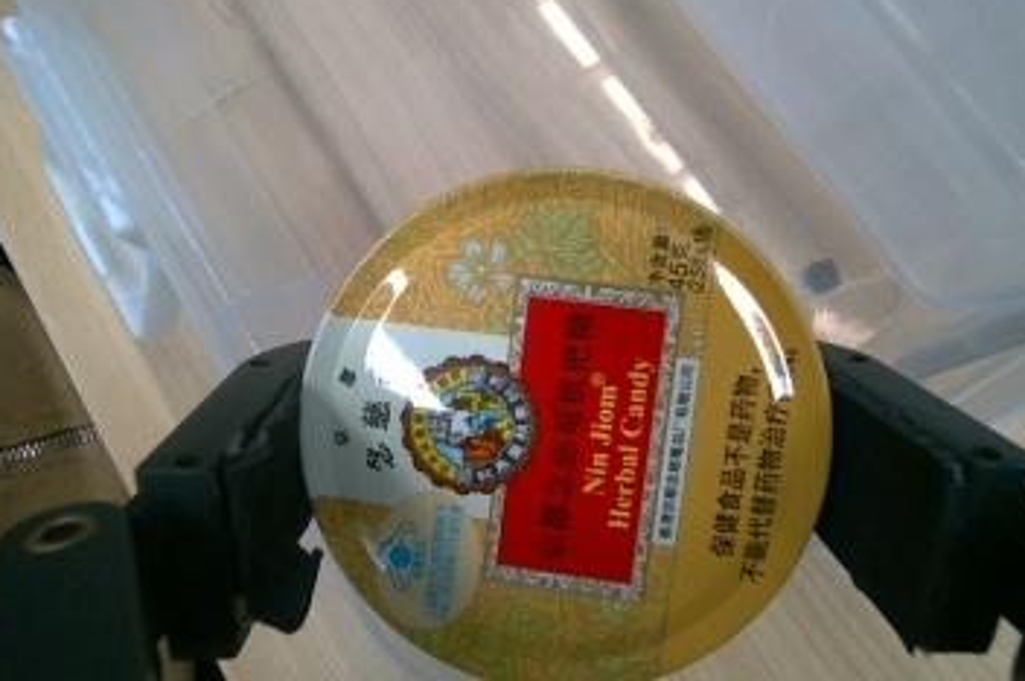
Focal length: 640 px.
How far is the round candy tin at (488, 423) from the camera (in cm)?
8.1
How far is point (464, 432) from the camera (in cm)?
8.0
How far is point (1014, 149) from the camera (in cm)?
21.9
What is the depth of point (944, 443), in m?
0.066
